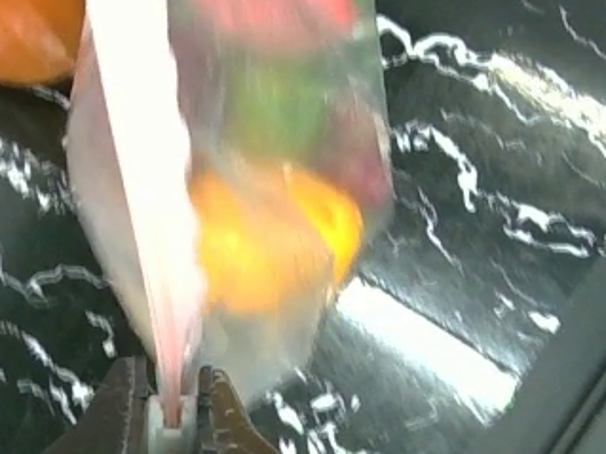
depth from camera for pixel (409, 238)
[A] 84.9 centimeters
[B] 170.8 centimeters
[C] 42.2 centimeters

[C]

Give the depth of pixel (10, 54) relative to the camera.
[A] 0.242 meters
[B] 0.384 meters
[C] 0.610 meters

[B]

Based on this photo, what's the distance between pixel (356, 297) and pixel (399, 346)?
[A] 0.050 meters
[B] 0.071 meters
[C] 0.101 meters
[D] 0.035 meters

[D]

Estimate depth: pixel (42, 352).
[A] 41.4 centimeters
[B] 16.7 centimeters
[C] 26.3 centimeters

[A]

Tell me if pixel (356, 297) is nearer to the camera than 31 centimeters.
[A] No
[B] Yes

[A]

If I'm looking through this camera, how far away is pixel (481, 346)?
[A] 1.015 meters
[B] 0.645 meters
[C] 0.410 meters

[C]

